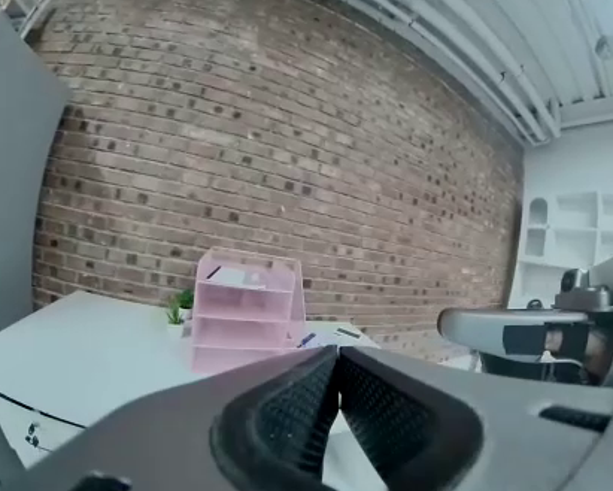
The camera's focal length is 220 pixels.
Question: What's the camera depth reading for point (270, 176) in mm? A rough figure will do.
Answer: approx. 890 millimetres

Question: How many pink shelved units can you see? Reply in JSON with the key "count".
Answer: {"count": 1}

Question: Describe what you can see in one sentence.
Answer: Beyond my black gripper fingers, a pink shelved organizer stands on a white table near small green plants and a few pens, with a brick wall behind it and a white shelf unit and another robot arm off to the right.

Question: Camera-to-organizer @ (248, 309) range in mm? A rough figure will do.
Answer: approx. 531 millimetres

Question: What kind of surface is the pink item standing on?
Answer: It is standing on a white tabletop.

